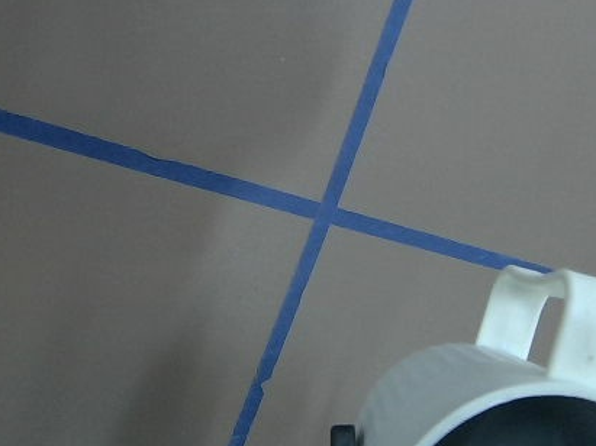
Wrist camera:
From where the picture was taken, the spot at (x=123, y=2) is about 0.291 meters away.
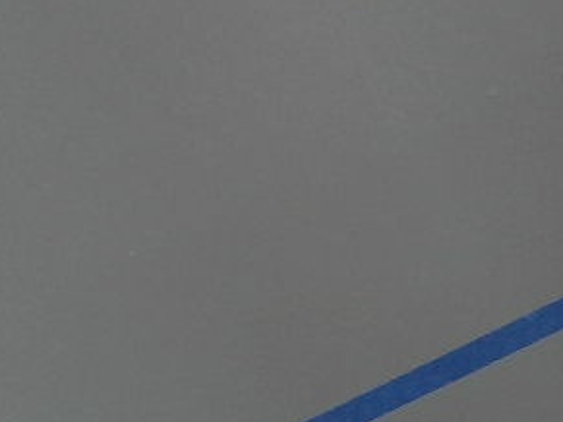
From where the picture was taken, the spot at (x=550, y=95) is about 0.331 meters away.
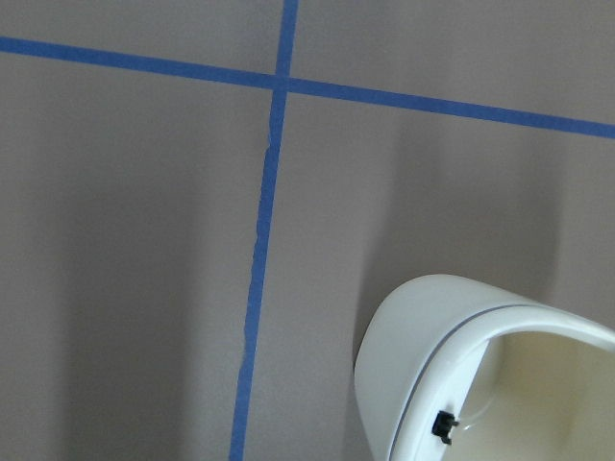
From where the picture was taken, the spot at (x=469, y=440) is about 0.333 meters away.
